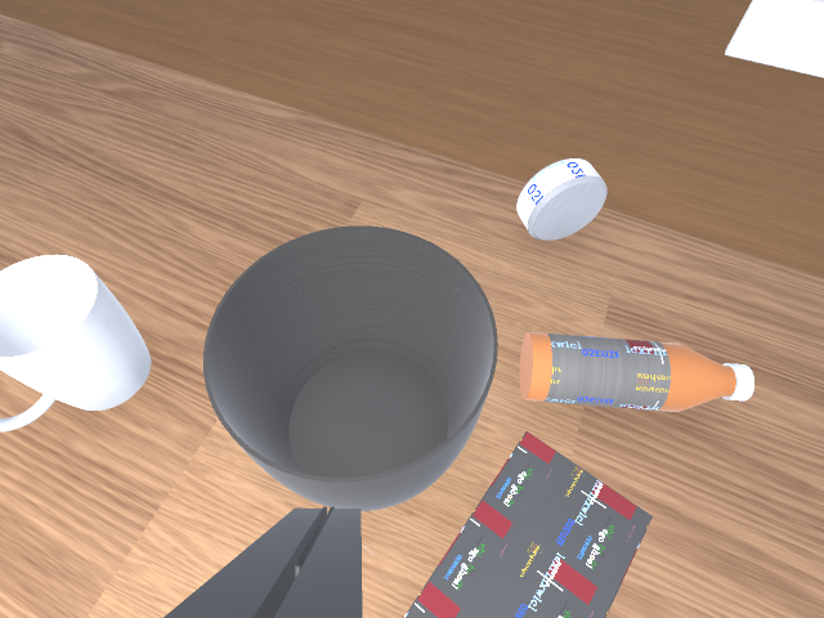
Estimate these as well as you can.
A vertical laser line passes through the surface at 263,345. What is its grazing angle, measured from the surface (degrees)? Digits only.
6

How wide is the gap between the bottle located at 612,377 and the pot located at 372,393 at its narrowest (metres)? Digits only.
0.051

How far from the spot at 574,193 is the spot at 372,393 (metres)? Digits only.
0.266

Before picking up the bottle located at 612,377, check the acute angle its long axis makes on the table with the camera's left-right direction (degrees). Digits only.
5

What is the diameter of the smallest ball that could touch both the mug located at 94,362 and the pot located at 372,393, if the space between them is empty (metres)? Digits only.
0.110

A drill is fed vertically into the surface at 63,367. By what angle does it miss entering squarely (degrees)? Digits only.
89

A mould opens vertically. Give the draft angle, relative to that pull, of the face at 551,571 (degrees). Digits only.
90

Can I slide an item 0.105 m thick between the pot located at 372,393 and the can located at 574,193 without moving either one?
Yes

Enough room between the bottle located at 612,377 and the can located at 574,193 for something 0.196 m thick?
No

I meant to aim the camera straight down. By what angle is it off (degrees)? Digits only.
33

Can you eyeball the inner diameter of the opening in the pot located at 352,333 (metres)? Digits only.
0.167

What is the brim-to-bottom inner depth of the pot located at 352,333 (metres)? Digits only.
0.144

